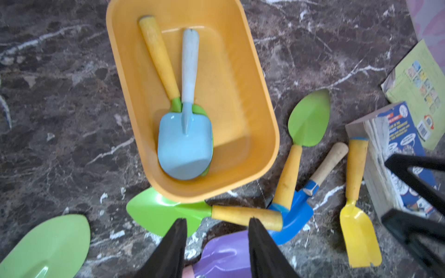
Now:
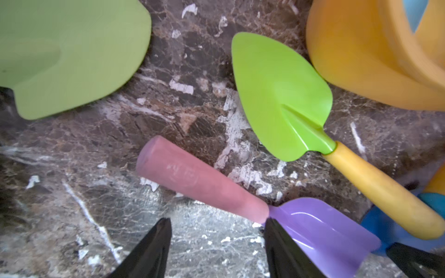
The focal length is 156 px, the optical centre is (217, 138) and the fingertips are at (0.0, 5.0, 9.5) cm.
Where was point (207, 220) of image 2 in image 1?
out of view
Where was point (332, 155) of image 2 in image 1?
[212, 215]
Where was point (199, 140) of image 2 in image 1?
[140, 254]
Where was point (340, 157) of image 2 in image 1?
[216, 214]
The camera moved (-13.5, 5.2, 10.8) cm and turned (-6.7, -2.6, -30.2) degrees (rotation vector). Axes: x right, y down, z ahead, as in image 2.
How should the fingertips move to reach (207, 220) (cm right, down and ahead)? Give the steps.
In image 1: out of view, so can't triangulate
Depth ≈ 13.2 cm
Right of the camera ≈ -0.8 cm
Down from the camera ≈ 6.5 cm
From the fingertips = (right, down, depth) − fingertips = (-0.8, 6.5, 13.2) − (0.0, 5.0, 9.5) = (-0.8, 1.5, 3.7) cm
Would closing now pinch that exact spot? no
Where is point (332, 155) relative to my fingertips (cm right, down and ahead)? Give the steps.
In image 1: (212, 215)
Lens distortion: small
Without the rotation = (212, 215) rotated by (6.7, 2.6, 30.2) degrees = (187, 184)
Shift in x = 187 − 332 = -145 px
Pixels from centre = 187 − 217 = -30 px
Depth = (focal length × move right − pixels from centre × move ahead) / shift = (156 × (-13.5) − (-30) × 10.8) / (-145) = (-2106 − (-324)) / (-145) = -1782 / (-145) = 12.3 cm
Right of the camera = (x − centre x) × depth / focal length = (332 − 217) × 12.3 / 156 = 9.1 cm
Down from the camera = (y − centre y) × depth / focal length = (155 − 138) × 12.3 / 156 = 1.3 cm
From the fingertips = (right, down, depth) − fingertips = (9.1, 1.3, 12.3) − (0.0, 5.0, 9.5) = (9.1, -3.7, 2.8) cm
Would closing now pinch that exact spot? no
